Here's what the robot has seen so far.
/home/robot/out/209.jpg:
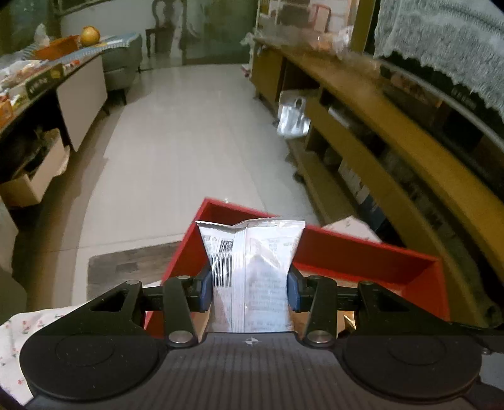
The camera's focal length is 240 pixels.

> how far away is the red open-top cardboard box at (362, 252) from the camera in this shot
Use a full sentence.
The estimated depth of the red open-top cardboard box at (362, 252) from the camera is 0.232 metres.
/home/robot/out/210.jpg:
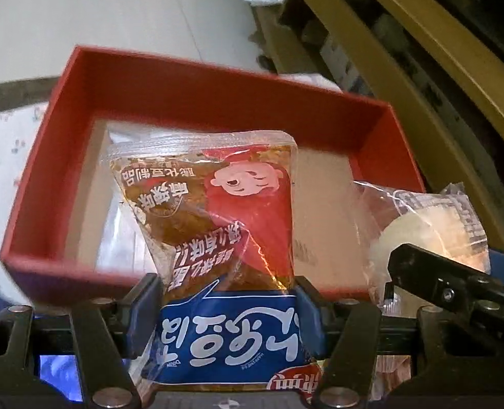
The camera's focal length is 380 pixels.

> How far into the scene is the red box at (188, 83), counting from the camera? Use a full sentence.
Along the camera's viewing axis, the red box at (188, 83) is 0.302 metres out.
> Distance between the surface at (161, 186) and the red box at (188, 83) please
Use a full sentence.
The segment joining the surface at (161, 186) and the red box at (188, 83) has a length of 0.186 metres.
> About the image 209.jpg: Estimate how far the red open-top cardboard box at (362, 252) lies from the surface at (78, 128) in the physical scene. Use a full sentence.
The surface at (78, 128) and the red open-top cardboard box at (362, 252) are 0.989 metres apart.
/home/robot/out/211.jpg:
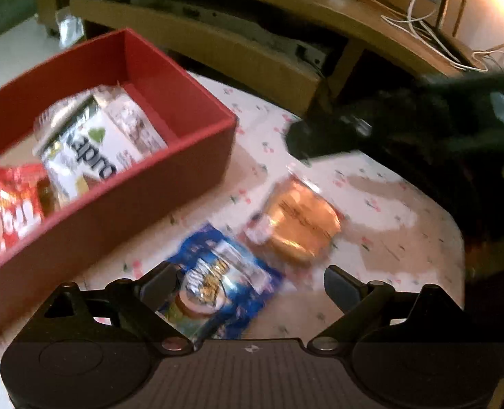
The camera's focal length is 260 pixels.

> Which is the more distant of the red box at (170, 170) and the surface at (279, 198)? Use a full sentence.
Ranking the red box at (170, 170) and the surface at (279, 198) by depth, the farther comes out as the surface at (279, 198).
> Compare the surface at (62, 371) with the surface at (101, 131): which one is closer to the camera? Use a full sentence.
Of the surface at (101, 131) and the surface at (62, 371), the one nearer the lens is the surface at (62, 371).
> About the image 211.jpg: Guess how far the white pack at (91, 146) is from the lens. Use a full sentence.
The distance between the lens and the white pack at (91, 146) is 0.138 metres.
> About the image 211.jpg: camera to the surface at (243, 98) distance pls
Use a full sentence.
The camera is separated from the surface at (243, 98) by 0.271 metres.
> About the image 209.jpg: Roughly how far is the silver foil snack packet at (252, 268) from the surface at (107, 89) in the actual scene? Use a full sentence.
The real-world distance between the silver foil snack packet at (252, 268) and the surface at (107, 89) is approximately 1.430 metres.
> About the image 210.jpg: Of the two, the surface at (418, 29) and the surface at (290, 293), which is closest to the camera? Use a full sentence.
Comparing how far the surface at (418, 29) and the surface at (290, 293) are from the camera, the nearer is the surface at (290, 293).
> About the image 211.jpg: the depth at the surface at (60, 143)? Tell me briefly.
The surface at (60, 143) is at a depth of 0.129 metres.
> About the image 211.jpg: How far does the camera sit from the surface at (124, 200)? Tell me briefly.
The surface at (124, 200) is at a depth of 0.126 metres.
